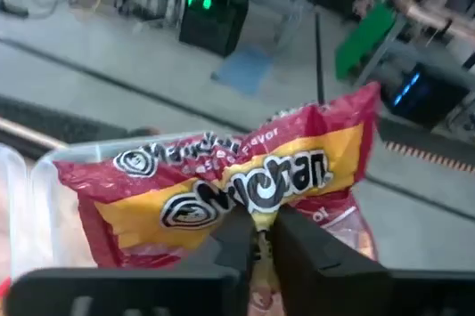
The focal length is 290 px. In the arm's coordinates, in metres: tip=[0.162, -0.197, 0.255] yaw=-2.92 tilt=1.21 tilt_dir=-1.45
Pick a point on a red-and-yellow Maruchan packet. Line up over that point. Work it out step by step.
Red-and-yellow Maruchan packet: pixel (240, 192)
Spot straight below the gripper: (262, 210)
Offset right in the image ≈ -0.012 m
Offset up in the image ≈ -0.004 m
Image right, in the arm's axes = (cos(yaw), sin(yaw)) = (cos(-2.92), sin(-2.92)) = (-0.976, -0.220)
Image up, in the arm's axes = (-sin(yaw), cos(yaw)) = (0.220, -0.976)
Move = offset right · image right + offset up · image up = -0.012 · (-0.976, -0.220) + (-0.004) · (0.220, -0.976) = (0.011, 0.007) m
Target = tip + move = (0.162, -0.197) + (0.011, 0.007) = (0.173, -0.190) m
Distance to move = √(0.011² + 0.007²) = 0.013 m
Lined up before the move (within 0.02 m)? 0.013 < 0.02, so yes
